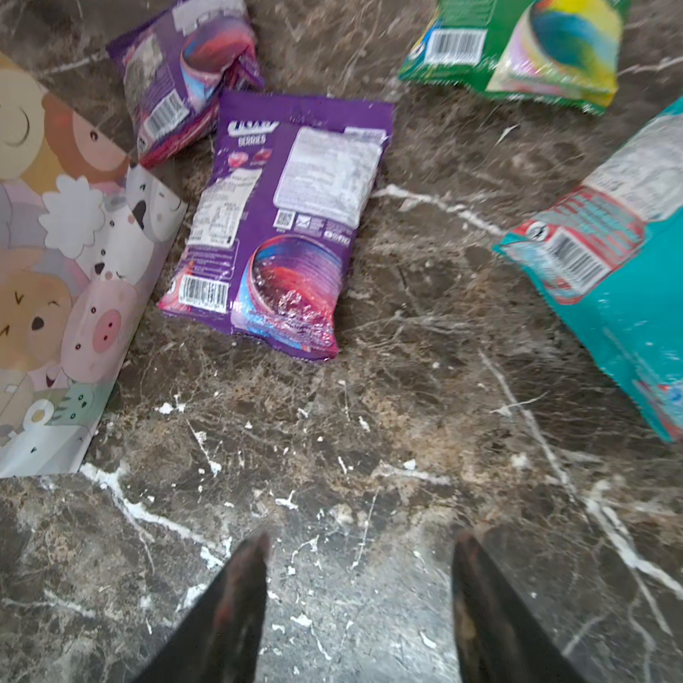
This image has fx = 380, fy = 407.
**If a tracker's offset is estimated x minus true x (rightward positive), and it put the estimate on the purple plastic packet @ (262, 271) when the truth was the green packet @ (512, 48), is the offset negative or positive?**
negative

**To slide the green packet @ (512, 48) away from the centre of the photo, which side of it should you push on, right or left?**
left

